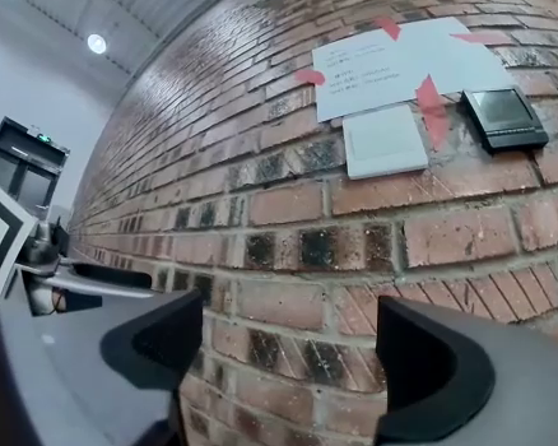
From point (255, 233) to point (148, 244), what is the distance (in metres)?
0.326

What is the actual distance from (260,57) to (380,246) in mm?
517

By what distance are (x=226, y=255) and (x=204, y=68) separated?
751mm

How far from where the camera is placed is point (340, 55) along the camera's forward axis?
0.851 feet

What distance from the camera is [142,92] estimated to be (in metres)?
1.397

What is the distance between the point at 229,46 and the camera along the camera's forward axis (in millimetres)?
537

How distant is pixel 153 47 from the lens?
10.249 ft

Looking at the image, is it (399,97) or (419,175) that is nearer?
(419,175)

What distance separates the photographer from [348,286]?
0.186 metres

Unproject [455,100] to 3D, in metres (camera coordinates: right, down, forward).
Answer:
(0.216, -0.145, 0.154)

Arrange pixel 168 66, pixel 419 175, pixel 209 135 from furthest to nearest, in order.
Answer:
pixel 168 66, pixel 209 135, pixel 419 175

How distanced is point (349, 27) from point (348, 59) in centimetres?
13.0

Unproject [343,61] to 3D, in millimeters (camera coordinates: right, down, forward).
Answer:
(109, -273, 253)

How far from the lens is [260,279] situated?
0.240 metres

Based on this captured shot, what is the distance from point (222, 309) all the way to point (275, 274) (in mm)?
100

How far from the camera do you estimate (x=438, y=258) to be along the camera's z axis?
5.77 inches

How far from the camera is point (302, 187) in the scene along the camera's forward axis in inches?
9.45

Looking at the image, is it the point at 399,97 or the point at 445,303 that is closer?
the point at 445,303

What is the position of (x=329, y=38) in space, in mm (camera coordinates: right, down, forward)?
(102, -378, 287)

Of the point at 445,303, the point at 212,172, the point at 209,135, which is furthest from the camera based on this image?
the point at 209,135

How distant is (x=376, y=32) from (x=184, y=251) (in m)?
0.544

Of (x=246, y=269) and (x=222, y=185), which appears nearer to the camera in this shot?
(x=246, y=269)

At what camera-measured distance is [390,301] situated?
7.2cm
